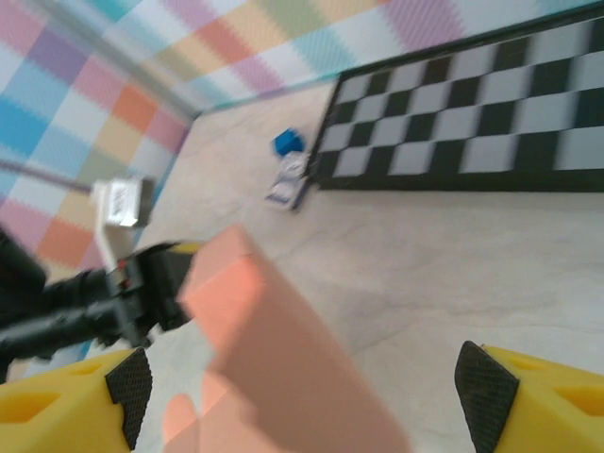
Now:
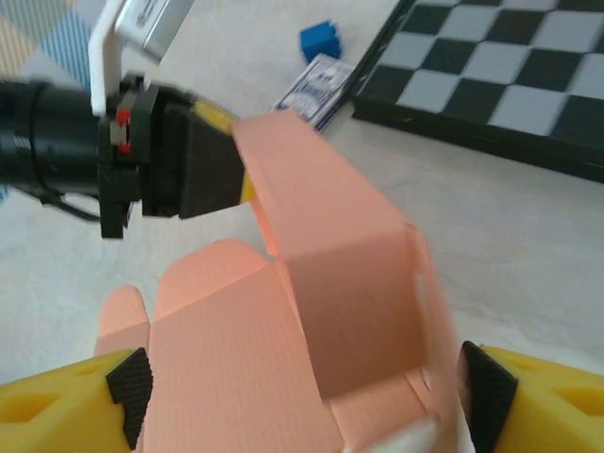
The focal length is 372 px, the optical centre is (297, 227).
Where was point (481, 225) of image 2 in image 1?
[409, 242]
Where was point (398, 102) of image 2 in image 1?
[336, 174]
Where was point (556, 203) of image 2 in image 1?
[452, 213]
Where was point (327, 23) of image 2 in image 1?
[288, 129]
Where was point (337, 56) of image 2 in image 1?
[301, 150]
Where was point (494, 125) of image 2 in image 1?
[393, 174]
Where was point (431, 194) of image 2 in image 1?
[375, 230]
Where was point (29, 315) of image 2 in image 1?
hidden
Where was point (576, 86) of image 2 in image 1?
[436, 135]
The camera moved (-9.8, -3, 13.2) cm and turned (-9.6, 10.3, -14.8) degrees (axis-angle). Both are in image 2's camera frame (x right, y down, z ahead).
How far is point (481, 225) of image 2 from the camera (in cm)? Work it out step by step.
Match in image 1: (409, 242)
Lens distortion: small
Corrected for the turn = (409, 242) rotated by (9.6, -10.3, 14.8) degrees = (340, 199)
Parallax in x = 340 - 481 = -141 px
Pixels from centre = 340 - 297 = 43 px
Depth = (focal length * move right - pixels from centre * move ahead) / parallax = (372 * (-9.8) - 43 * 13.2) / (-141) = (-3645.6 - 567.6) / (-141) = -4213.2 / (-141) = 29.9 cm
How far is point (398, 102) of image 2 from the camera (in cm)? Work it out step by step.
Match in image 1: (336, 174)
Lens distortion: small
Corrected for the turn = (336, 174) rotated by (9.6, -10.3, 14.8) degrees = (291, 113)
Parallax in x = 291 - 398 = -107 px
Pixels from centre = 291 - 297 = -6 px
Depth = (focal length * move right - pixels from centre * move ahead) / parallax = (372 * (-9.8) - (-6) * 13.2) / (-107) = (-3645.6 - (-79.2)) / (-107) = -3566.4 / (-107) = 33.3 cm
